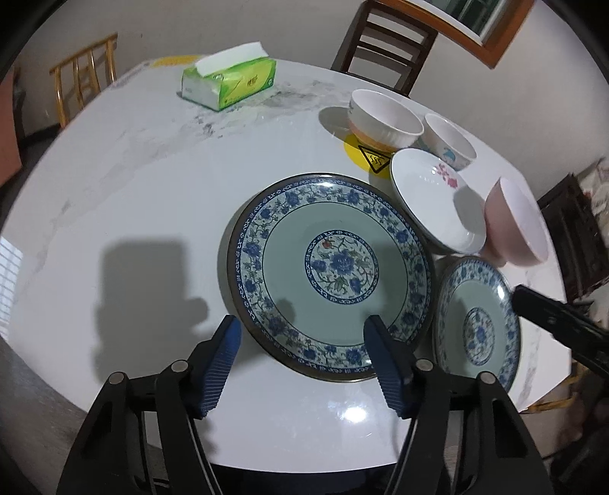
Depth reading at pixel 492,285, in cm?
24.4 cm
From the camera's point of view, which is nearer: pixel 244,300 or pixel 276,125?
pixel 244,300
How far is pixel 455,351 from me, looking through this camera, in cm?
20.2 cm
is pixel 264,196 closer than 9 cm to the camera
no
